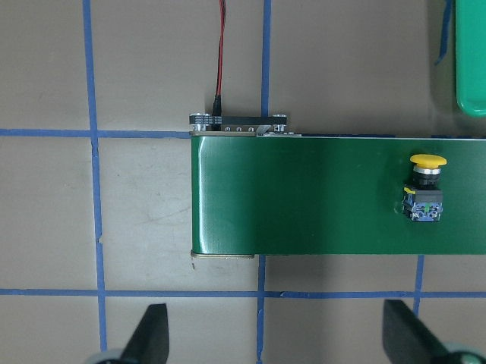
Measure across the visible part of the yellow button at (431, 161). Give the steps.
Actual size ~ 4.0 cm
Opposite edges: (411, 161), (446, 161)
Size in the image = 446 - 411 = 35 px
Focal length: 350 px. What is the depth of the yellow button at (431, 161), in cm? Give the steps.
Distance from the camera = focal length * actual size / size in the image = 350 * 4.0 / 35 = 40.0 cm
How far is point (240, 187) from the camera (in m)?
0.436
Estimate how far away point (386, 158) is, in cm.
43.6
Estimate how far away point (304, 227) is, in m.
0.443
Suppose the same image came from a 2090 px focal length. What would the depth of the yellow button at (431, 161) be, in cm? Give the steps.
Distance from the camera = focal length * actual size / size in the image = 2090 * 4.0 / 35 = 238.9 cm
